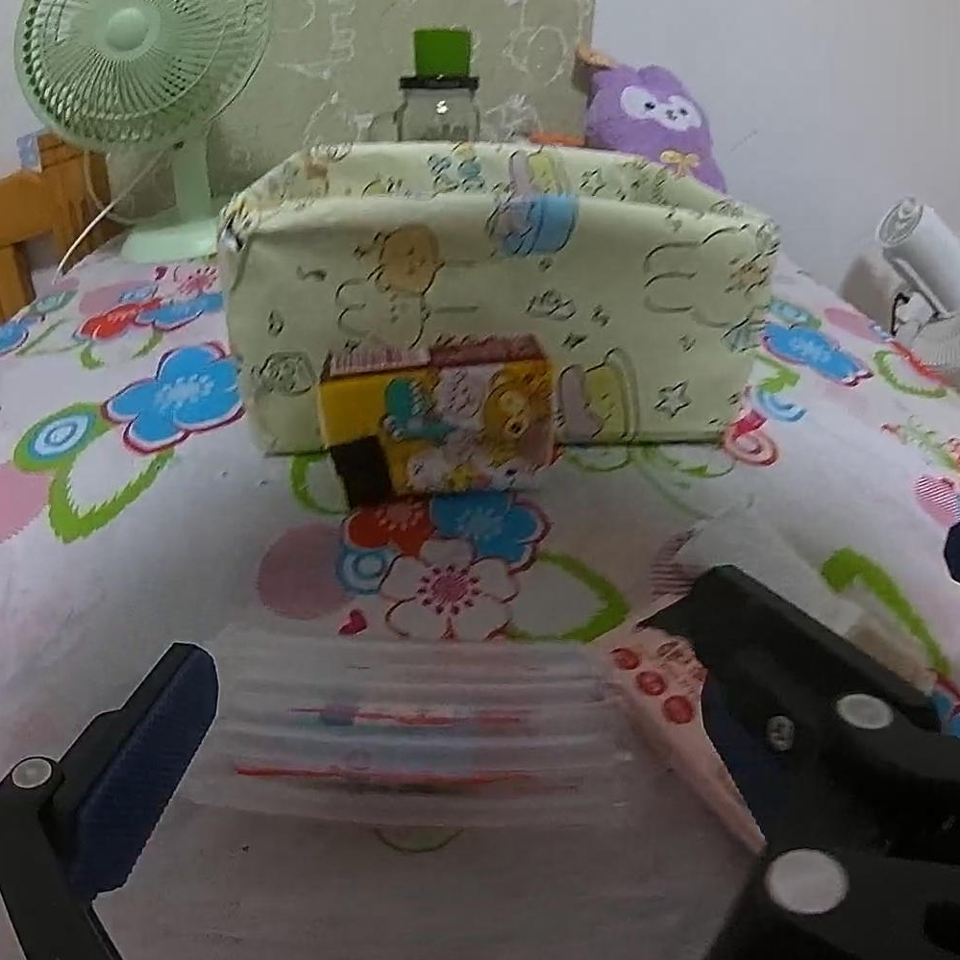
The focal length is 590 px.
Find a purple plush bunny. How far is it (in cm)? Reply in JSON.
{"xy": [644, 110], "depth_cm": 48.7}
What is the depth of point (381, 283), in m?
0.180
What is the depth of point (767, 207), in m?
0.650
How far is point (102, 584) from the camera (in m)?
0.171
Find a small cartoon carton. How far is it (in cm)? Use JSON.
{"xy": [452, 418], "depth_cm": 18.2}
